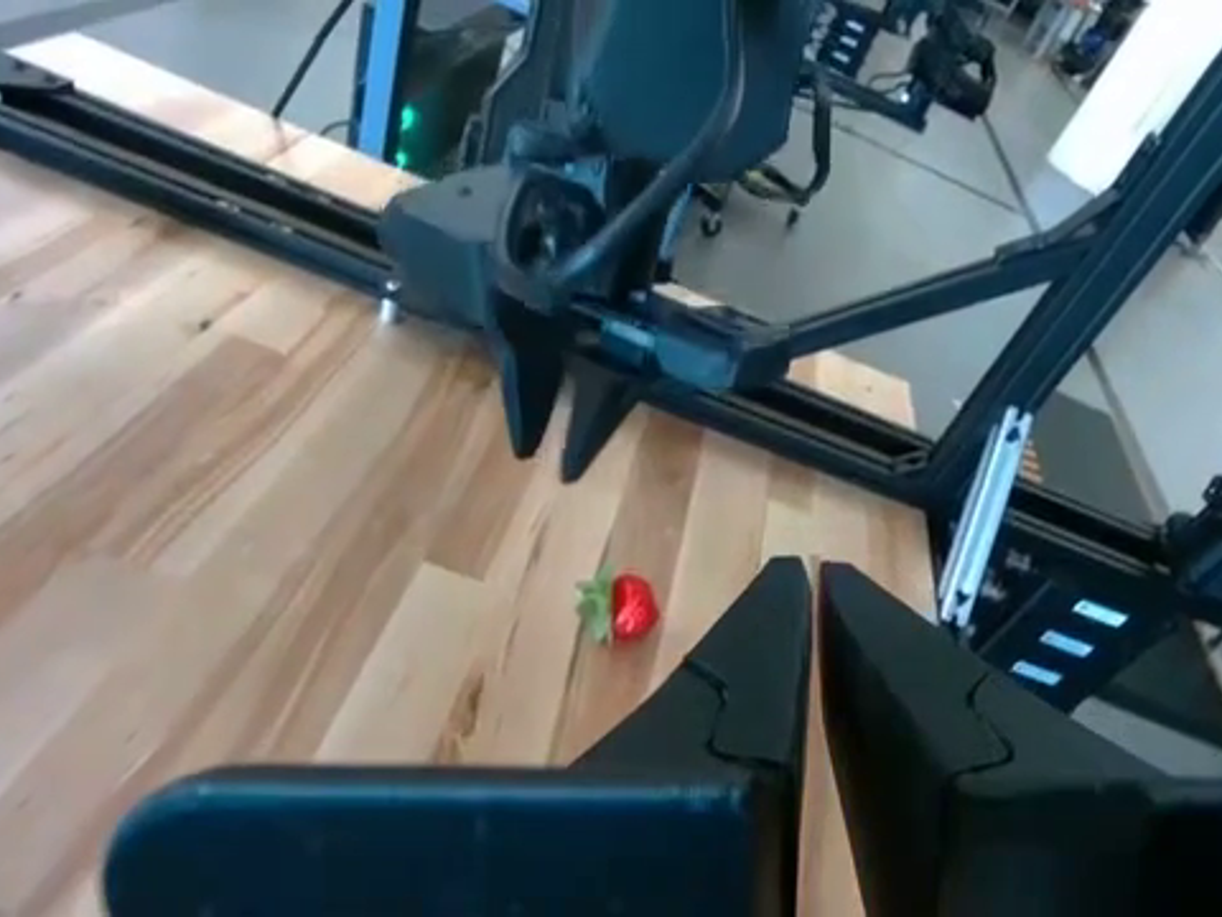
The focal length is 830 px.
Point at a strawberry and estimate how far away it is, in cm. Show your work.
Location: (617, 607)
Edge pixels: (579, 607), (658, 607)
Apparent size = 658 - 579 = 79 px
Actual size ~ 4.3 cm
Distance from the camera = focal length * actual size / apparent size = 830 * 4.3 / 79 = 45.2 cm
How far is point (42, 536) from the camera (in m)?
0.36
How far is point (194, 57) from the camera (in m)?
2.49
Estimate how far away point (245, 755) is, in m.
0.33
